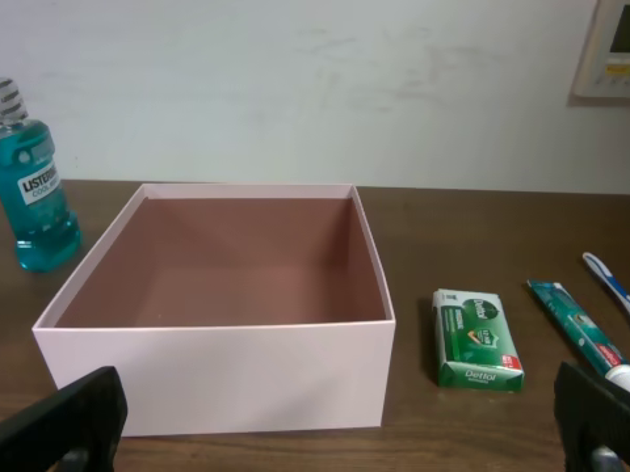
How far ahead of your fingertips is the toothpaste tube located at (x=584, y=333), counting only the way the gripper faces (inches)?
8.0 in
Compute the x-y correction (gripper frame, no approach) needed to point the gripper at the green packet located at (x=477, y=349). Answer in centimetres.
right by 10.6 cm and down by 13.2 cm
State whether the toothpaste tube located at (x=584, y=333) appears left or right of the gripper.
right
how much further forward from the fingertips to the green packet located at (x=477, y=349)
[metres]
0.174 m
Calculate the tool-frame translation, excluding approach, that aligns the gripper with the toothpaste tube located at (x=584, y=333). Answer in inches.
right by 8.0 in and down by 5.6 in
